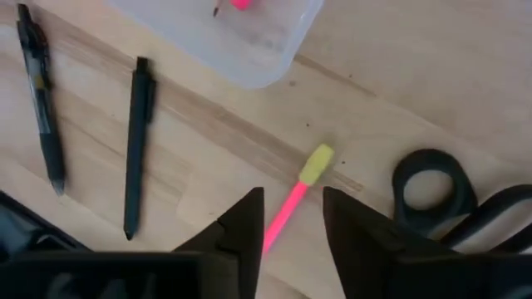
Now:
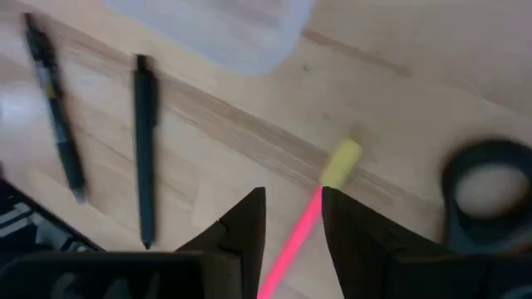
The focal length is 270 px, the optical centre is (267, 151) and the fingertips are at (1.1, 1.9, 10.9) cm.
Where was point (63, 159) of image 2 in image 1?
[44, 149]
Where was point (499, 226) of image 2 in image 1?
[431, 215]
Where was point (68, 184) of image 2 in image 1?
[47, 175]
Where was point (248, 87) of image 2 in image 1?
[243, 96]
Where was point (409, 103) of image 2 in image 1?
[371, 118]
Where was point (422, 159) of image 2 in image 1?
[379, 162]
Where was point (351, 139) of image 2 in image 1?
[325, 144]
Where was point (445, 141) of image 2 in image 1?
[396, 150]
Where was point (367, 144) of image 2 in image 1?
[337, 148]
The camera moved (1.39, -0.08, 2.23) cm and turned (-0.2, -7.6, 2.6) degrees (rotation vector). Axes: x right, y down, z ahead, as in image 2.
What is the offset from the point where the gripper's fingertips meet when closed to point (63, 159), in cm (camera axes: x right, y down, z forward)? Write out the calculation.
Same point in image 1: (44, 149)
Lens distortion: small
Corrected for the turn = (44, 149) rotated by (0.2, 7.6, -2.6) degrees = (99, 157)
Disparity in x = 99 - 63 = 36 px
Pixels from centre = 99 - 267 = -168 px
Depth = (focal length · move right - pixels from centre · move ahead) / disparity = (270 · 1.39 - (-168) · 2.23) / 36 = (375.3 - (-374.64)) / 36 = 749.94 / 36 = 20.8 cm
Right of the camera ≈ -15.9 cm
Down from the camera ≈ 0.6 cm
Offset = (right, down, depth) - fingertips = (-15.9, 0.6, 20.8) - (1.1, 1.9, 10.9) = (-17.0, -1.3, 9.9) cm
If I closed now, would that point be between the fingertips? no
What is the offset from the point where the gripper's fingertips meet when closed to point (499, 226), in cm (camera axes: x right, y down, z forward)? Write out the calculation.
Same point in image 1: (431, 215)
Lens distortion: small
Corrected for the turn = (431, 215) rotated by (0.2, 7.6, -2.6) degrees = (488, 211)
Disparity in y = 211 - 226 = -15 px
Pixels from centre = 211 - 151 = 60 px
Depth = (focal length · move down - pixels from centre · move ahead) / disparity = (270 · (-0.08) - 60 · 2.23) / (-15) = (-21.6 - 133.8) / (-15) = -155.4 / (-15) = 10.4 cm
Right of the camera ≈ 9.1 cm
Down from the camera ≈ 2.9 cm
Offset = (right, down, depth) - fingertips = (9.1, 2.9, 10.4) - (1.1, 1.9, 10.9) = (8.0, 1.0, -0.5) cm
If I closed now, would that point be between the fingertips? no
